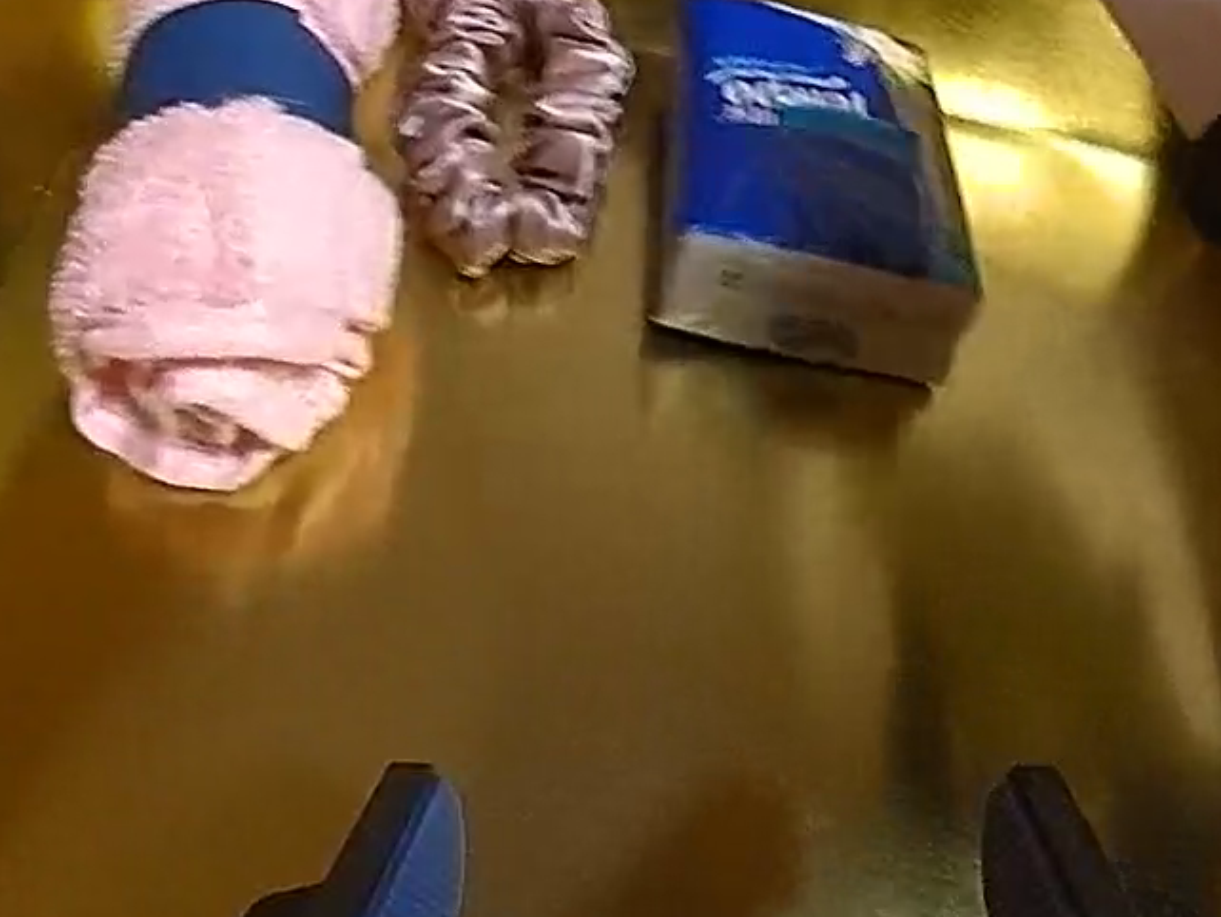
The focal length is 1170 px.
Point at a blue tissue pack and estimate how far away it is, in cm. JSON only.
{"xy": [814, 223], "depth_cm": 18.3}
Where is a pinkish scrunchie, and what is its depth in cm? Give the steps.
Position in the image: (518, 77)
Endpoints: (398, 111), (619, 123)
Size in pixels = sqrt((619 - 398)^2 + (123 - 111)^2) = 221 px
True size ≈ 3.9 cm
Depth = focal length * true size / size in pixels = 1170 * 3.9 / 221 = 20.6 cm
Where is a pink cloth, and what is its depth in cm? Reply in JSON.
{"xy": [223, 284], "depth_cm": 14.7}
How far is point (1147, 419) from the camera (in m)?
0.22
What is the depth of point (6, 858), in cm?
13.0
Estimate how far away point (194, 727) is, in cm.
14.8
